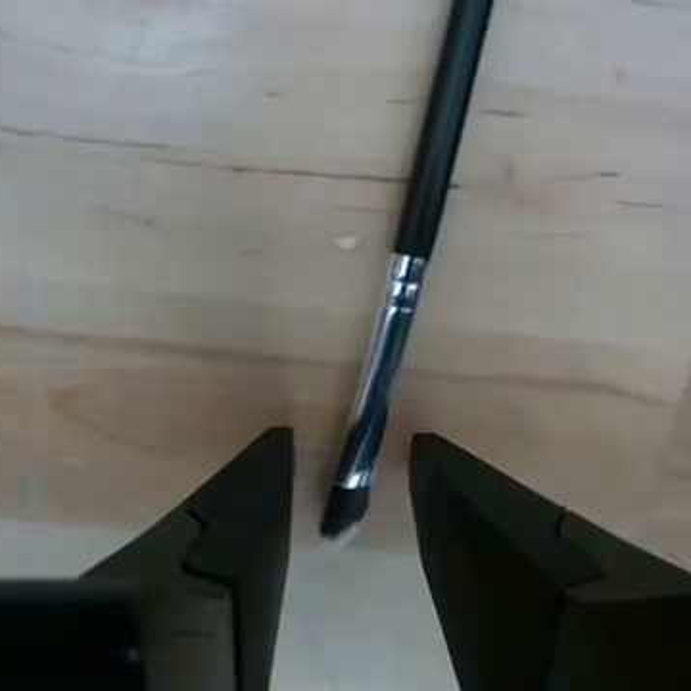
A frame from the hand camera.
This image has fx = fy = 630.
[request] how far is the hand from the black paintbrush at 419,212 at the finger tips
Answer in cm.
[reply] 4.3
